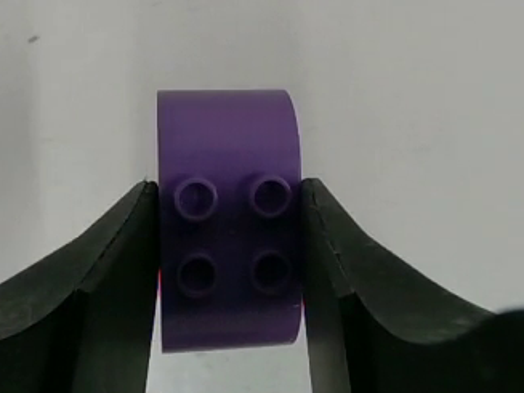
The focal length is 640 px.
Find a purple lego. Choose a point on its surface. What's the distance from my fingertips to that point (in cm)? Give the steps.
Where the fingertips would meet: at (232, 195), depth ~ 14.9 cm
Purple lego: at (228, 141), depth ~ 13.7 cm
Forward = object depth - fingertip depth = 13.7 - 14.9 = -1.2 cm
Right of the fingertips ~ 0.0 cm
Down from the fingertips ~ -1.3 cm
Total distance = sqrt(forward**2 + right**2 + down**2) = sqrt((-1.2)**2 + 0.0**2 + (-1.3)**2) = 1.8 cm
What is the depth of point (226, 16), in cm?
35.7
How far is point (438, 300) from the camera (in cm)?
7.9
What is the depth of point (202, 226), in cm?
13.4
